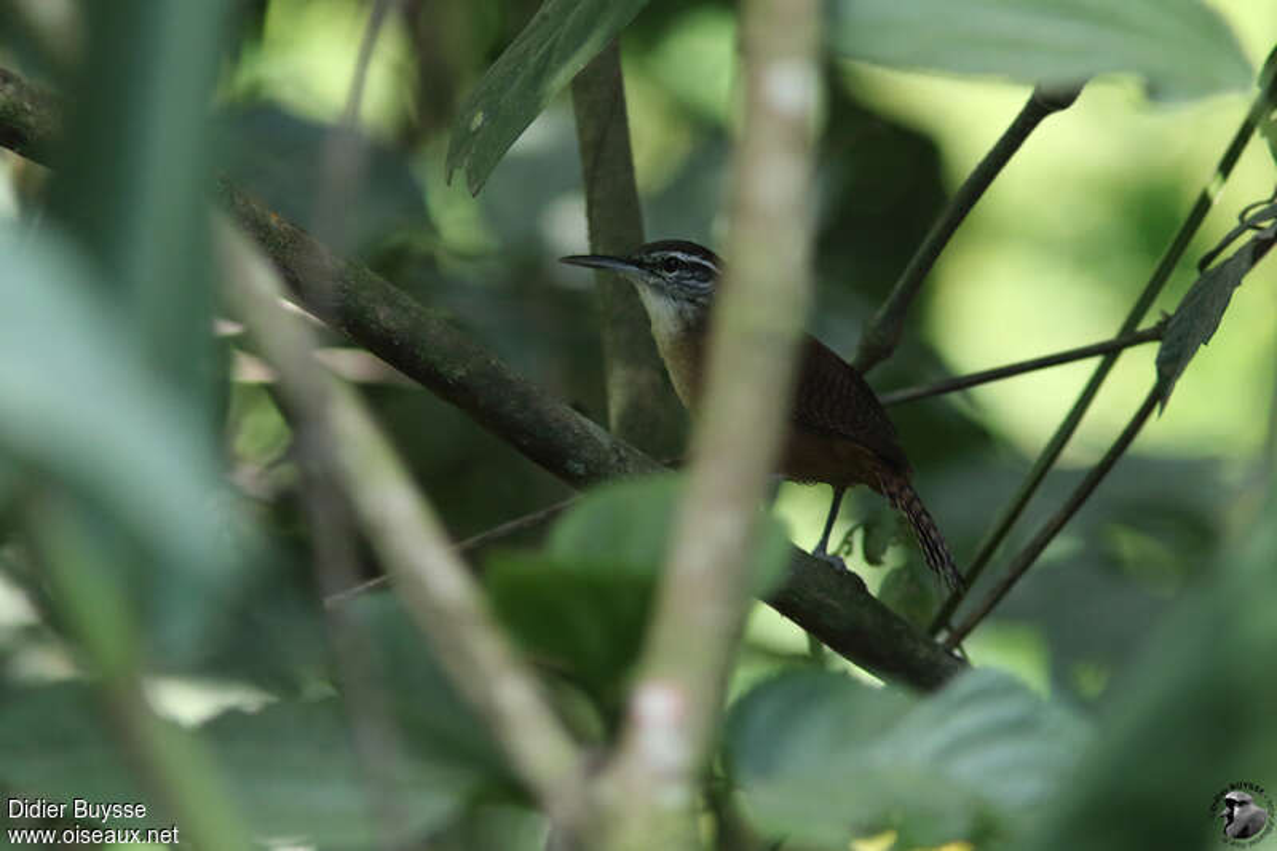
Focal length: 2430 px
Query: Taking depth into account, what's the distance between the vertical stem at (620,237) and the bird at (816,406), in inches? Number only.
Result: 6.4
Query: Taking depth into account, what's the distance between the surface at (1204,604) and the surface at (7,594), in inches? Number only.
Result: 11.2
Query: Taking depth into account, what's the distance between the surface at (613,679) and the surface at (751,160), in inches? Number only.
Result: 2.4
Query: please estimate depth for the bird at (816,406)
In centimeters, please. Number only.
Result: 73.5
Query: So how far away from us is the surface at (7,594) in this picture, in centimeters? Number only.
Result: 47.0
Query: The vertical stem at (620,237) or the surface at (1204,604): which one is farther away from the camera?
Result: vertical stem at (620,237)
